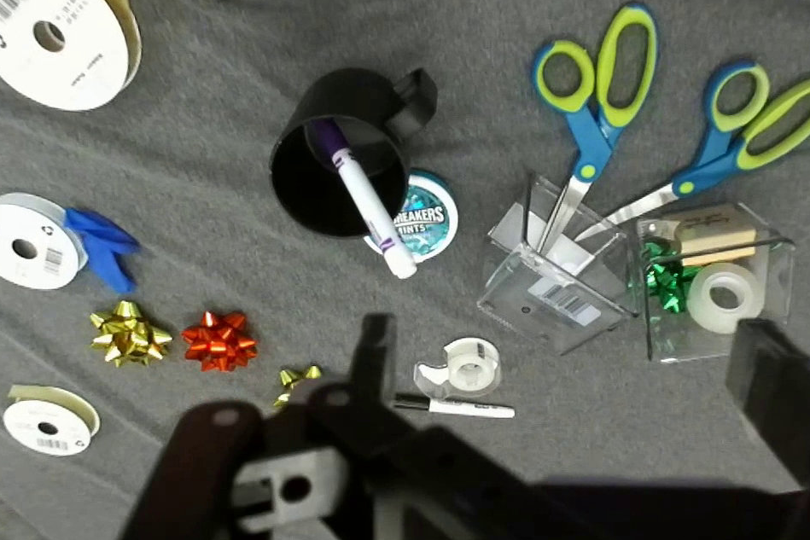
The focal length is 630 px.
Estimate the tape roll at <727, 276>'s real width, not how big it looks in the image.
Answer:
About 56 mm.
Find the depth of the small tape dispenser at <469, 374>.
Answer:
About 589 mm.
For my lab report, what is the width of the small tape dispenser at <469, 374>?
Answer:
About 83 mm.
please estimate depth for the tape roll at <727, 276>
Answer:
About 460 mm.
